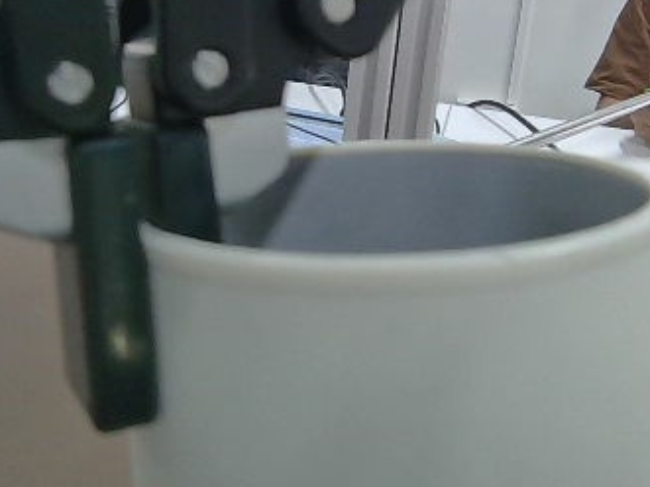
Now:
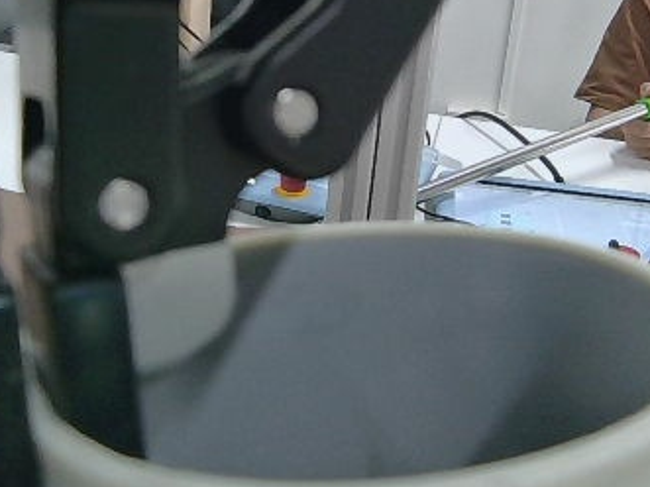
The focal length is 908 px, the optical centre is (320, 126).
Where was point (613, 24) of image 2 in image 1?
[624, 14]
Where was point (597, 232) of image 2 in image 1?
hidden
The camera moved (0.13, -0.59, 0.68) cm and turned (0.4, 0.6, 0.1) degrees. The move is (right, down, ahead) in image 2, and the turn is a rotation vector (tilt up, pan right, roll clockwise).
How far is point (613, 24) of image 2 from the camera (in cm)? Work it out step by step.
In image 1: (624, 14)
Lens distortion: small
Corrected for the turn = (624, 14) rotated by (-0.4, -0.6, -0.1) degrees = (613, 20)
Disparity in y = 20 - 24 = -4 px, too small to triangulate
Depth by eye: about 156.9 cm
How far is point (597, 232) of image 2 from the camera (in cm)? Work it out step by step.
In image 1: hidden, so can't triangulate
Depth by eye: about 93.3 cm
